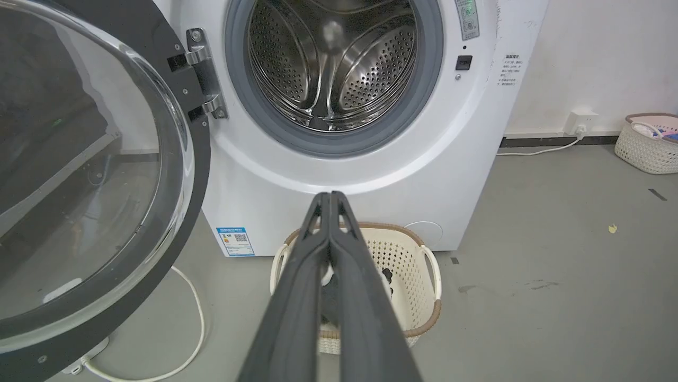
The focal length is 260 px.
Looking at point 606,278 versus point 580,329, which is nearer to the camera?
point 580,329

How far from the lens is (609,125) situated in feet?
3.323

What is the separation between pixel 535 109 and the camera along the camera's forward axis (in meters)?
0.980

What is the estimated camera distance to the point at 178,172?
0.316 metres

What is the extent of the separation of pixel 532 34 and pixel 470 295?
0.534 m

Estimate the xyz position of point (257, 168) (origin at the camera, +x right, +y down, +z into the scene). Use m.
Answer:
(-0.156, -0.034, 0.513)

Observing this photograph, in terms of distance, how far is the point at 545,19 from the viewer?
788mm

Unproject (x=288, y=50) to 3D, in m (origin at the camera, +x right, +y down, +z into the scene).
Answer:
(-0.130, -0.374, 0.710)

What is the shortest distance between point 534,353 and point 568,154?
901 millimetres

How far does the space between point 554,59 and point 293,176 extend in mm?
1014

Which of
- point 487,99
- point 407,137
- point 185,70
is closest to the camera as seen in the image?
point 185,70

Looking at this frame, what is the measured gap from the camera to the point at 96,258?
0.312m

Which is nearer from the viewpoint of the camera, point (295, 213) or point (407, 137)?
point (407, 137)

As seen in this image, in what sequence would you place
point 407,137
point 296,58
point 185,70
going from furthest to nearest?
point 296,58 > point 407,137 > point 185,70

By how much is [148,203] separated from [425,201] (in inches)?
19.35

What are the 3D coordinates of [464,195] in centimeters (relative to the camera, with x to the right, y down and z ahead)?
(27.1, 2.1, 54.3)

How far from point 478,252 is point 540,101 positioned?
2.292 ft

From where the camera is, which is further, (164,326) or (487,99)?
(164,326)

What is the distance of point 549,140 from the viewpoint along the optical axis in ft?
3.426

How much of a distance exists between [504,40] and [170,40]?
0.463m

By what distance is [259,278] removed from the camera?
653 mm

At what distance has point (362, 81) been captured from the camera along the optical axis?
74.5 cm

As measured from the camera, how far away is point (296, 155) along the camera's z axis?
50.6 centimetres
